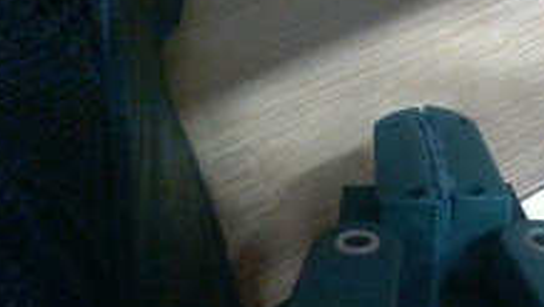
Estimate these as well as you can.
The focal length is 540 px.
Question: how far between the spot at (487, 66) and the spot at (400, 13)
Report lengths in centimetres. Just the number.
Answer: 2.8

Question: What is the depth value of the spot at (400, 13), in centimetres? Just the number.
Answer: 13.9

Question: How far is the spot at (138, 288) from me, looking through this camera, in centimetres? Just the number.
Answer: 8.3

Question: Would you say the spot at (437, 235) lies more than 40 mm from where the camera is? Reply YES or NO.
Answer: YES

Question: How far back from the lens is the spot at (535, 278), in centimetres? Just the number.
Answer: 6.0

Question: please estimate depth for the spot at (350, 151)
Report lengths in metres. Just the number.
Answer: 0.120

